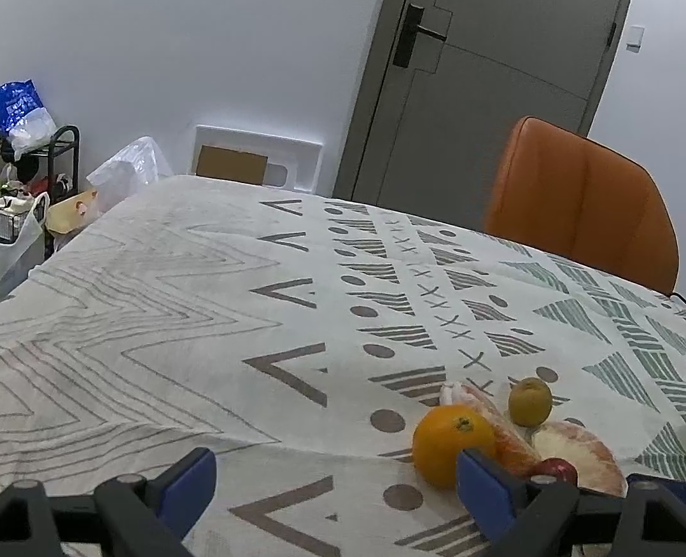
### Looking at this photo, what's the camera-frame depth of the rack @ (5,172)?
1416 mm.

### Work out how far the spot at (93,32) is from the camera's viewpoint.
1392 mm.

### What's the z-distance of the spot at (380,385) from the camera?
248 mm.

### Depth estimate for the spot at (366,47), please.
1515 mm.

